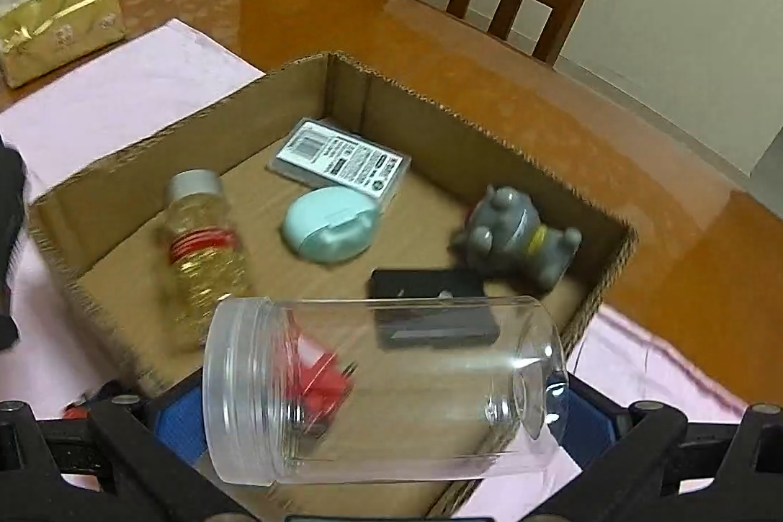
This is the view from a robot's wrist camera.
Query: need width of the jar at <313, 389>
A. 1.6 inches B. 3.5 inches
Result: A
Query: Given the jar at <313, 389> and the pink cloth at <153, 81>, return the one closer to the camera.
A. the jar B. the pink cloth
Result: A
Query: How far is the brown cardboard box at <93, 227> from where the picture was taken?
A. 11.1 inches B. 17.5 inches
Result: A
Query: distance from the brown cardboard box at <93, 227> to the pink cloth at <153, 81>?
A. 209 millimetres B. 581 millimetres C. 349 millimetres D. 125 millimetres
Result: A
